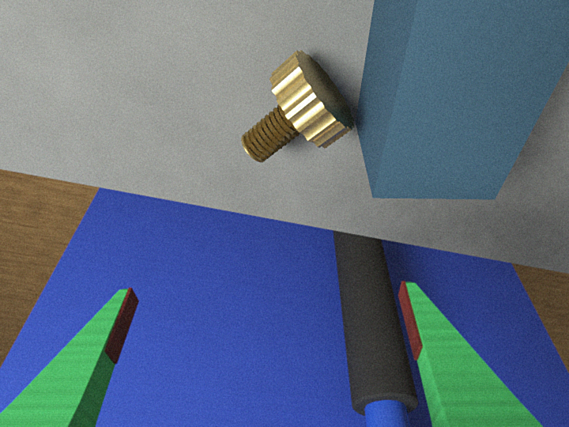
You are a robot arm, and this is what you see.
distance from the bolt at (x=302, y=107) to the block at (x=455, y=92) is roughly 65mm
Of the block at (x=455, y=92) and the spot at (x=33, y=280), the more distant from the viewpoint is the spot at (x=33, y=280).
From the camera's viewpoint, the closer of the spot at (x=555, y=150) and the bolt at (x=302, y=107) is the bolt at (x=302, y=107).
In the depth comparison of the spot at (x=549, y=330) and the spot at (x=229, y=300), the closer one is the spot at (x=229, y=300).
